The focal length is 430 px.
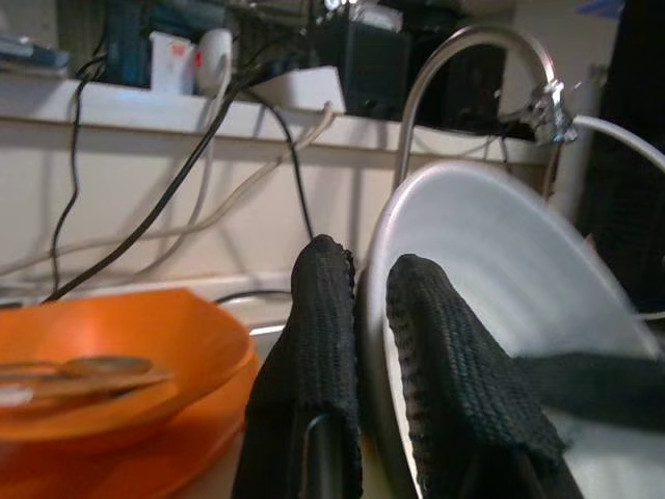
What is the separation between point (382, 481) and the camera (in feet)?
0.23

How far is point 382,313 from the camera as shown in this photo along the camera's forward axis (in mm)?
92

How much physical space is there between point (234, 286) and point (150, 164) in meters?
0.17

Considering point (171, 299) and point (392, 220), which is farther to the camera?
point (171, 299)

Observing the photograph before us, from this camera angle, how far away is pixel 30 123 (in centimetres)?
36.8

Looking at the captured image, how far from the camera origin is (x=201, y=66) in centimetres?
44.6

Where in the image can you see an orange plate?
(135, 438)

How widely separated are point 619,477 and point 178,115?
0.43 metres

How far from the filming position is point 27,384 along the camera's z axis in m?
0.25

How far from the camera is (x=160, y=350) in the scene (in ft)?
1.16

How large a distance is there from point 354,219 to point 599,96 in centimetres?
38.5

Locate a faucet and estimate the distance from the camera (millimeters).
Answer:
(421, 82), 482 millimeters

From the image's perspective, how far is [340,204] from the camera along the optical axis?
1.870 ft

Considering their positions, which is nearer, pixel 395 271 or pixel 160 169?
pixel 395 271

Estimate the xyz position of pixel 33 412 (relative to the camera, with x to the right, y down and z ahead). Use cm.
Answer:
(-18.0, 9.4, 24.8)

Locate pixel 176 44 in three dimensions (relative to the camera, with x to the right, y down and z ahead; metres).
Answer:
(-0.175, -0.231, 0.453)

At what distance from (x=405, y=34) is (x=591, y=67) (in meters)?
0.29

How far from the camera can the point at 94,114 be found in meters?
0.37

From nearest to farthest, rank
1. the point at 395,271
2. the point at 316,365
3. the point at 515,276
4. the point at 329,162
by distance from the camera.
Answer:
the point at 316,365 < the point at 395,271 < the point at 515,276 < the point at 329,162
